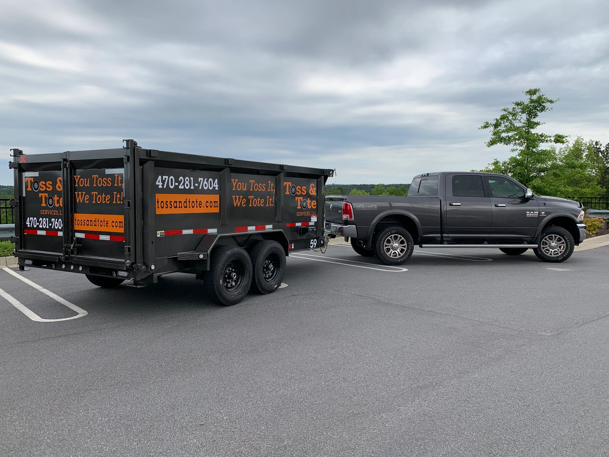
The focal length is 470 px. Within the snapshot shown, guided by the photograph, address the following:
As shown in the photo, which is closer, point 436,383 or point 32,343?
point 436,383

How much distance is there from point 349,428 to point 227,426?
0.89 m

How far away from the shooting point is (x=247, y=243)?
778cm

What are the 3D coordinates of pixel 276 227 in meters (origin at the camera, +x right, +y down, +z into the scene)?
(-0.50, -0.02, 8.29)

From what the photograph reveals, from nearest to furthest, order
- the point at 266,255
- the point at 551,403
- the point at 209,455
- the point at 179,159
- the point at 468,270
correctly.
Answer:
the point at 209,455 < the point at 551,403 < the point at 179,159 < the point at 266,255 < the point at 468,270

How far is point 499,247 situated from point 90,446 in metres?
11.0

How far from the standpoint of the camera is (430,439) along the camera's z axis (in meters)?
3.26

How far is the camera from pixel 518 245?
11969 millimetres

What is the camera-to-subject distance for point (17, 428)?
3.36 metres

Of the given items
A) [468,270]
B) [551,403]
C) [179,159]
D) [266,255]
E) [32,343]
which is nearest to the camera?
[551,403]

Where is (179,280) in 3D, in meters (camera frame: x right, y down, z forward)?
(-2.41, 1.01, 9.02)

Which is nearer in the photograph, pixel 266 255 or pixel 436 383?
pixel 436 383

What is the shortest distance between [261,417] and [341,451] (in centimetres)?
71

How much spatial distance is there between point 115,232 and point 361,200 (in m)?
6.40

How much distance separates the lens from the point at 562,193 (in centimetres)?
2573

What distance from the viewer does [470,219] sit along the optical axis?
38.3 ft

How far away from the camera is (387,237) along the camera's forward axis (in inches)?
445

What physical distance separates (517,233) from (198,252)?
870cm

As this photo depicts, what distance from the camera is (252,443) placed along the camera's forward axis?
3.19 meters

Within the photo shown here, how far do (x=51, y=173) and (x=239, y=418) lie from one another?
16.5 feet

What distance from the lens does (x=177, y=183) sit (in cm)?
639

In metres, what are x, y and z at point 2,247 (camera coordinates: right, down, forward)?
(-7.33, 0.47, 11.38)

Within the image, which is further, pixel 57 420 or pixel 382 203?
pixel 382 203
